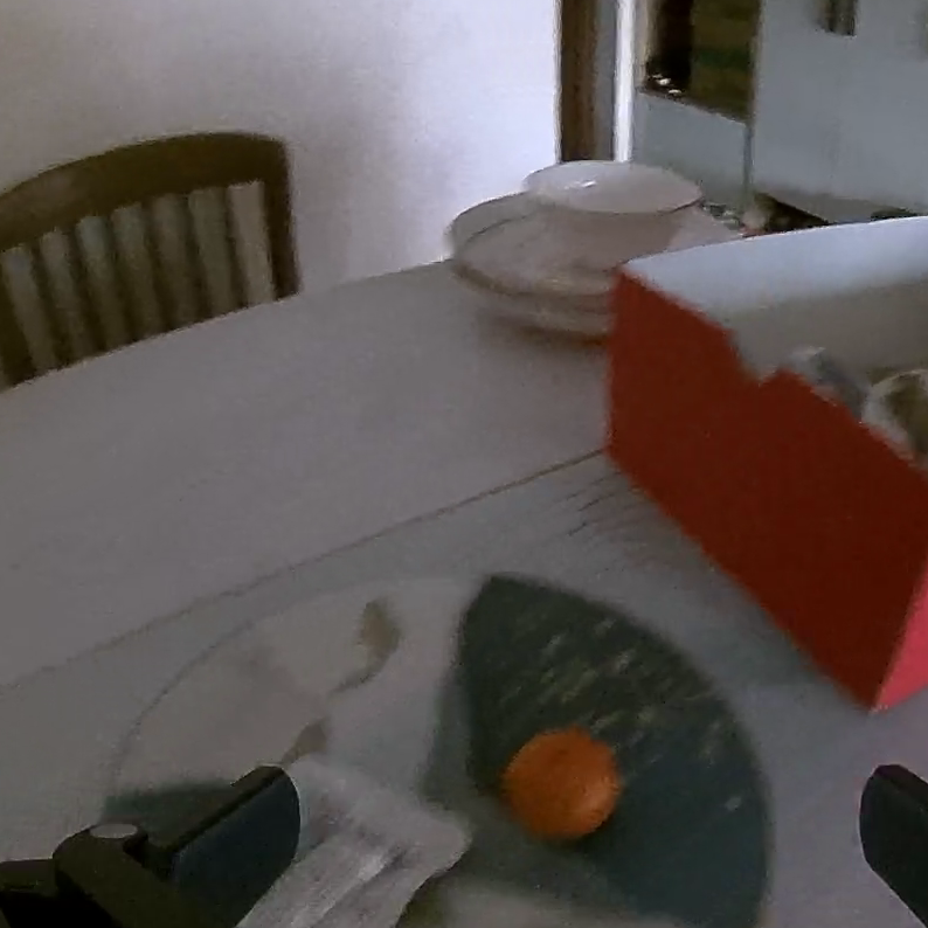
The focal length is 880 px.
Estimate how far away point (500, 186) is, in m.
1.366
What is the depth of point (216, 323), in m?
0.594
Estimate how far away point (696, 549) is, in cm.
41.3
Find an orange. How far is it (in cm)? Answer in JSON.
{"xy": [562, 783], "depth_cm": 28.4}
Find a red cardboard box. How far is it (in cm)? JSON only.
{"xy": [835, 535], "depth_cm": 32.2}
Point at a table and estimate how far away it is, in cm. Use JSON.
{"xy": [7, 535], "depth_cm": 41.4}
